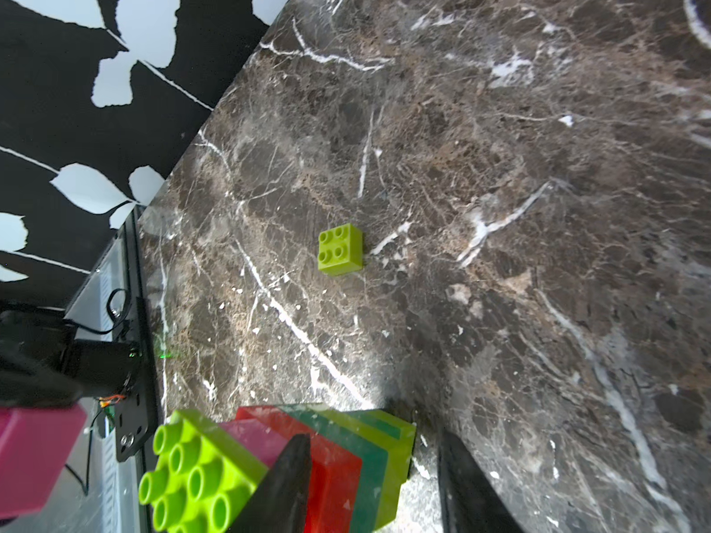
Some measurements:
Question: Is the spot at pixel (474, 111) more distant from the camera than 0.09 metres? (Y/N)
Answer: Y.

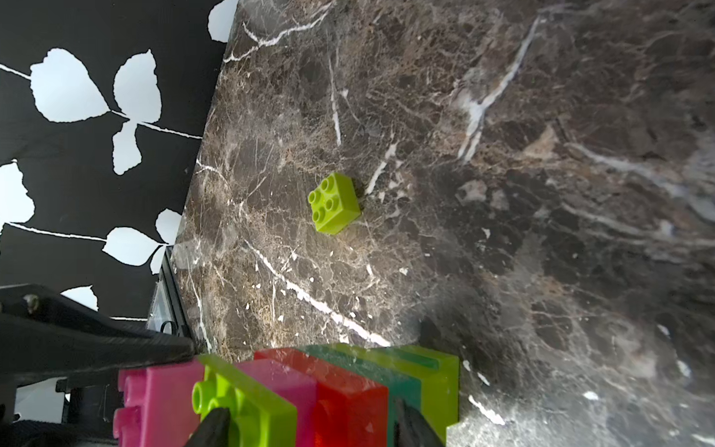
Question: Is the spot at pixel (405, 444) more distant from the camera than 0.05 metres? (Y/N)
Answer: Y.

